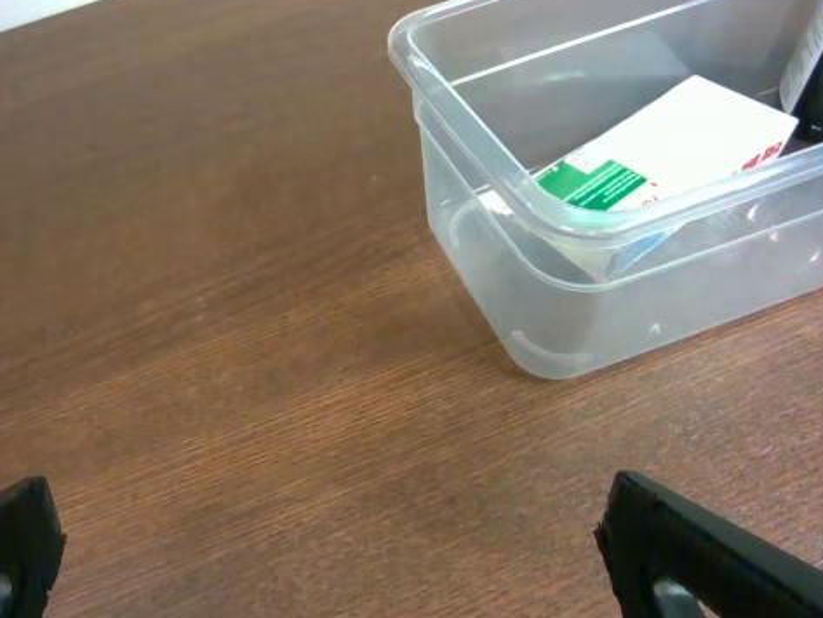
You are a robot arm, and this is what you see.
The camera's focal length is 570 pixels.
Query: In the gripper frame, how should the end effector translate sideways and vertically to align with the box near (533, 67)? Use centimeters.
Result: Shift 8.7 centimeters right and 5.8 centimeters up.
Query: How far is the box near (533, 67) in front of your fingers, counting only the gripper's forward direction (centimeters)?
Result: Still 19.6 centimeters.
